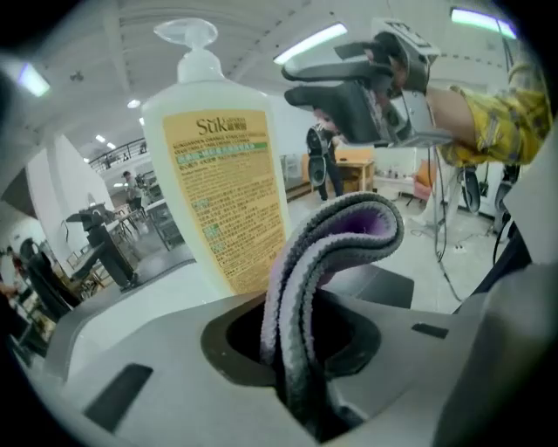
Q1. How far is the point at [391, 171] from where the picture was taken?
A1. 243 cm.

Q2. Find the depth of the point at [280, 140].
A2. 398 cm.

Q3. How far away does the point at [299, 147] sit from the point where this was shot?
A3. 374 cm.

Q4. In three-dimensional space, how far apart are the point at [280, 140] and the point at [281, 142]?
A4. 7 cm.

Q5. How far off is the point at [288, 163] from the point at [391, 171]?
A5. 279 cm.

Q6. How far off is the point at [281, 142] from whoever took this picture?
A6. 399 cm.

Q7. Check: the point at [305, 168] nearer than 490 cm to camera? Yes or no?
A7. Yes.

